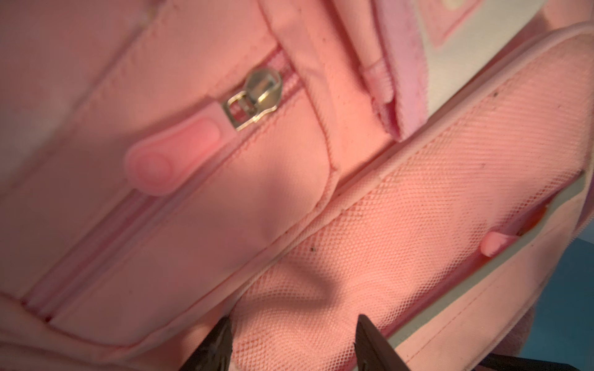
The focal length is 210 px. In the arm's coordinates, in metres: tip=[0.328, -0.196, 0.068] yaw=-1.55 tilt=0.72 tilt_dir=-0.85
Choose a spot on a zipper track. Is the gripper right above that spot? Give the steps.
Zipper track: pixel (141, 210)
Where the gripper would land: (287, 305)
Gap right in the image ≈ -0.056 m
Gap up in the image ≈ 0.046 m
Image right, in the arm's axes = (cos(yaw), sin(yaw)) = (cos(-1.55), sin(-1.55)) = (0.021, -1.000)
Image up, in the arm's axes = (-sin(yaw), cos(yaw)) = (1.000, 0.021)
Move = gap right * image right + gap up * image up = -0.056 * (0.021, -1.000) + 0.046 * (1.000, 0.021) = (0.045, 0.057) m
Target = tip + move = (0.328, -0.196) + (0.045, 0.057) = (0.373, -0.139) m
Distance to move = sqrt(0.045^2 + 0.057^2) = 0.073 m
Lined up (within 0.02 m)? 0.073 >= 0.02, so no
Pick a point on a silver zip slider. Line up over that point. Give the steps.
Silver zip slider: pixel (256, 99)
Where the gripper would land: (287, 305)
Gap right in the image ≈ -0.026 m
Gap up in the image ≈ 0.078 m
Image right, in the arm's axes = (cos(yaw), sin(yaw)) = (cos(-1.55), sin(-1.55)) = (0.021, -1.000)
Image up, in the arm's axes = (-sin(yaw), cos(yaw)) = (1.000, 0.021)
Move = gap right * image right + gap up * image up = -0.026 * (0.021, -1.000) + 0.078 * (1.000, 0.021) = (0.077, 0.028) m
Target = tip + move = (0.328, -0.196) + (0.077, 0.028) = (0.405, -0.168) m
Distance to move = sqrt(0.077^2 + 0.028^2) = 0.082 m
Lined up before the move (within 0.02 m)? 0.082 >= 0.02, so no
